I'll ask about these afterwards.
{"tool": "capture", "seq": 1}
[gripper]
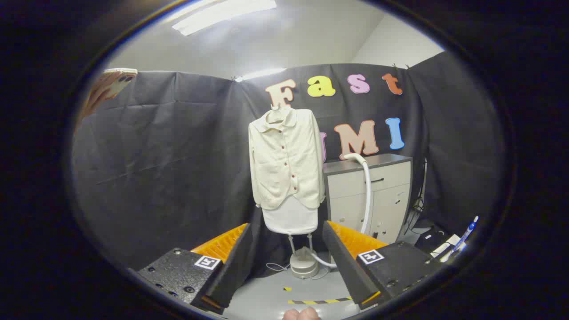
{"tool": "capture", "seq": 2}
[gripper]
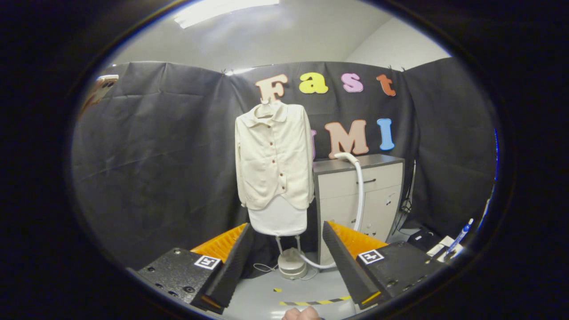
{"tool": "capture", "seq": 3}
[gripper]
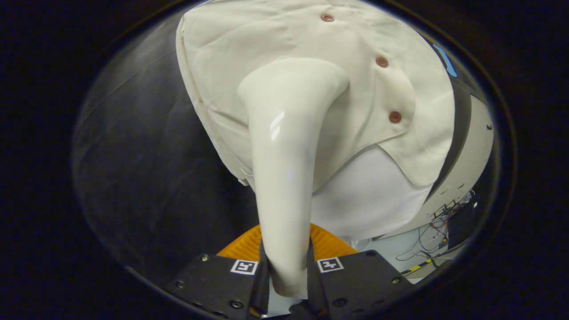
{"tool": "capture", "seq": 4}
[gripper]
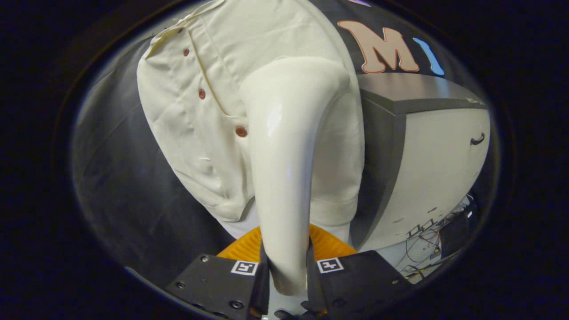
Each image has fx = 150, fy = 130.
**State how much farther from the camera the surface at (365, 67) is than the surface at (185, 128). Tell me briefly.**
Estimated 4.4 inches.

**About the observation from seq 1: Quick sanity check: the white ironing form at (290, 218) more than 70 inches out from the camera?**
no

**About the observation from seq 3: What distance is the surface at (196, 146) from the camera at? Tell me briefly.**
It's 11.7 inches away.

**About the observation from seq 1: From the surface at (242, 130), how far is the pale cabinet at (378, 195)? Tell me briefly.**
They're about 42.0 inches apart.

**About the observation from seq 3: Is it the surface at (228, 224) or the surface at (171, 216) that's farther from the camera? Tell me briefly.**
The surface at (228, 224), it's more distant.

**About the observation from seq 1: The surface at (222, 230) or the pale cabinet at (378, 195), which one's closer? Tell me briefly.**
The nearer one is the pale cabinet at (378, 195).

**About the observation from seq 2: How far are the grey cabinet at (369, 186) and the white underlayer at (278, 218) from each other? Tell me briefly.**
Best guess: 21.0 inches.

